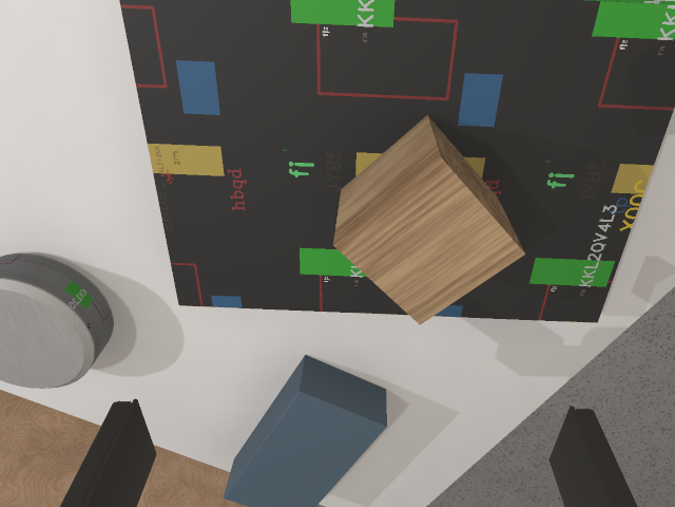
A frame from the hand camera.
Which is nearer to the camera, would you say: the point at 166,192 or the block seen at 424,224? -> Pretty sure it's the block seen at 424,224.
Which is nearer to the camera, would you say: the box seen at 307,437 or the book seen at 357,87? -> Pretty sure it's the book.
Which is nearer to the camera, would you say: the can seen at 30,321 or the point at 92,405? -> Pretty sure it's the can seen at 30,321.
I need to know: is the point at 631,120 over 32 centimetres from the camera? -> No
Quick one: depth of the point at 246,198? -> 26.1 centimetres, roughly.
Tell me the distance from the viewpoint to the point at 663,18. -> It's 20.3 centimetres away.
